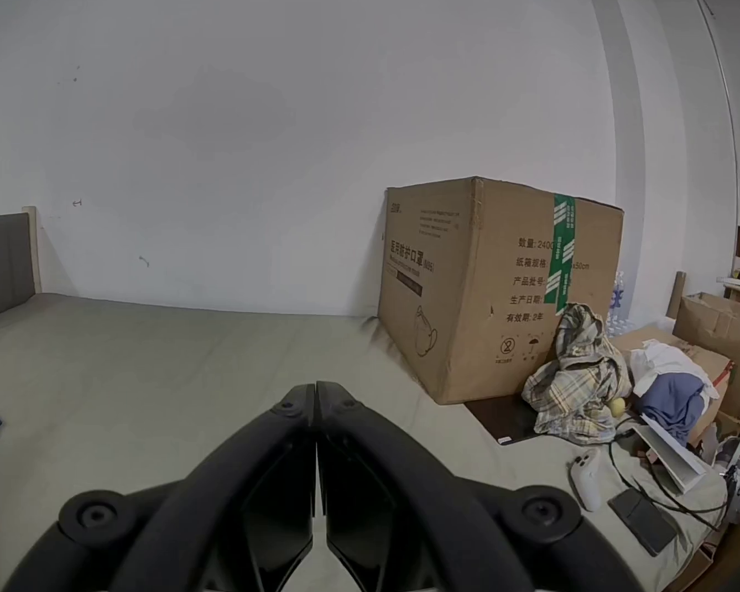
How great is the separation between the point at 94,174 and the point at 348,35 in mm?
1149

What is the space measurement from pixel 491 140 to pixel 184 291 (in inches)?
54.54

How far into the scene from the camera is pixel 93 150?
0.794 m

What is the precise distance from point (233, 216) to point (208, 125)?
0.356m

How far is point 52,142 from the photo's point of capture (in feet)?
2.354

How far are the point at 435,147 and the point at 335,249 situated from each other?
1.825 ft

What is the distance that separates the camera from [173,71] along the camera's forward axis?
31.22 inches

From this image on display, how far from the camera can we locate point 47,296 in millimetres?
834

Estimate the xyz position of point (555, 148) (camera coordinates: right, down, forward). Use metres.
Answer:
(0.914, -0.652, 1.238)

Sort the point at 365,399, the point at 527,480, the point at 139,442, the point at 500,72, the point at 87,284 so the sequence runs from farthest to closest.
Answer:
the point at 500,72 → the point at 87,284 → the point at 365,399 → the point at 527,480 → the point at 139,442

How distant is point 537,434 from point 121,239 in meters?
1.439

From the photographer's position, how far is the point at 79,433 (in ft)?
1.177

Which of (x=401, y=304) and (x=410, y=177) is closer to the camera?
(x=401, y=304)

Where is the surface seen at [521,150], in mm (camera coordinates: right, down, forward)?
(693, -608, 1199)

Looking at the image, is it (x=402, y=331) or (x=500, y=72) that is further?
(x=500, y=72)

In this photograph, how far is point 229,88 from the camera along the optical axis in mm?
874

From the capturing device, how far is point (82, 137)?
0.761 meters

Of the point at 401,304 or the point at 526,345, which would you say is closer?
the point at 526,345

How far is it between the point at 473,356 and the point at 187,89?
125.6cm

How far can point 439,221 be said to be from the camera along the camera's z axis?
733 millimetres

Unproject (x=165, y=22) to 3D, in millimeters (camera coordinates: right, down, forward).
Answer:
(-767, -1056, 708)

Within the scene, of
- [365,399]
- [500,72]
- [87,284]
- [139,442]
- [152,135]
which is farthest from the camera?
[500,72]

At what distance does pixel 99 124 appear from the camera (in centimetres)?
77.0
